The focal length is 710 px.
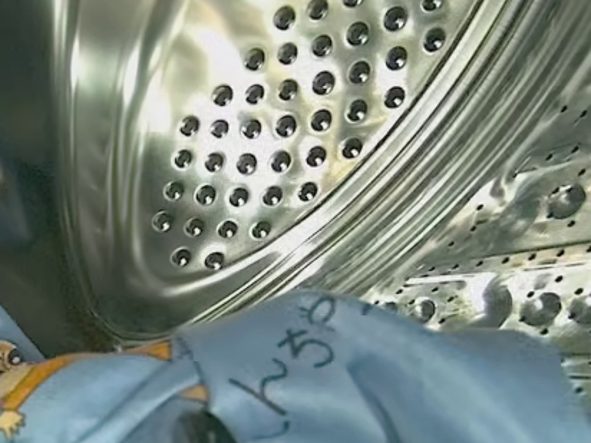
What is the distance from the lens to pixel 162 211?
0.34 meters

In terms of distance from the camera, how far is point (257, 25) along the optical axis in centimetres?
31.3

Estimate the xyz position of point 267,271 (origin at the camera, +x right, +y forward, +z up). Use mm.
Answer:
(-14, 367, -25)

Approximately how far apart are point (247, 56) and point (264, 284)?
0.11m

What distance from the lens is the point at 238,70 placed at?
31.9cm

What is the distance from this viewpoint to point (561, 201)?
1.052ft

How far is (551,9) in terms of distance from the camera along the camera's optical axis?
1.120 ft

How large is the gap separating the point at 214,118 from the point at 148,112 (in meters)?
0.03

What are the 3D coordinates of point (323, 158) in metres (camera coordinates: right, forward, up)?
(0.011, 0.357, 0.029)

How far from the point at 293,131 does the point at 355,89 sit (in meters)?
0.03

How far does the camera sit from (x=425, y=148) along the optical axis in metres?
0.36

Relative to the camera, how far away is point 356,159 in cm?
36.1

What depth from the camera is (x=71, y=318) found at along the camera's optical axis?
32.5cm

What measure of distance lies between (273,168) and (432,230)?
0.08 meters

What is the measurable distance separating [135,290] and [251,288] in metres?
0.06

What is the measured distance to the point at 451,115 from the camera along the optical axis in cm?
35.9

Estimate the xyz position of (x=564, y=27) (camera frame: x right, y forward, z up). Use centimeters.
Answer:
(10.3, 34.0, 7.7)
